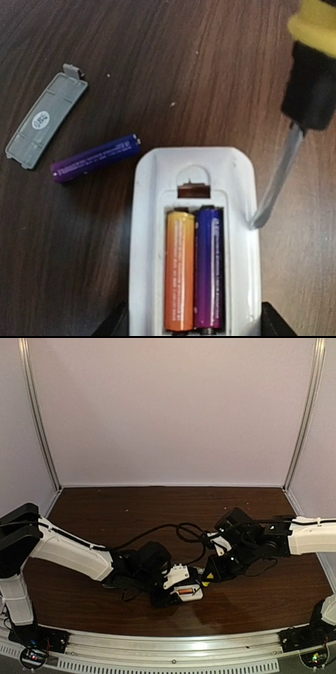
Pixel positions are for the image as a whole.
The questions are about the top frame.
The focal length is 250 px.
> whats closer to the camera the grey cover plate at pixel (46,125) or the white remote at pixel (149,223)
white remote
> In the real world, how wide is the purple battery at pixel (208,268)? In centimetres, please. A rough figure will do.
1
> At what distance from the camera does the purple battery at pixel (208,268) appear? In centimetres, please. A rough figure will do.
9
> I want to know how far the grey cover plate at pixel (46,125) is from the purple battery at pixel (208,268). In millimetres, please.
108
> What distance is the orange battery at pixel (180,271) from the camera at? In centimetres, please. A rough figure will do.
8
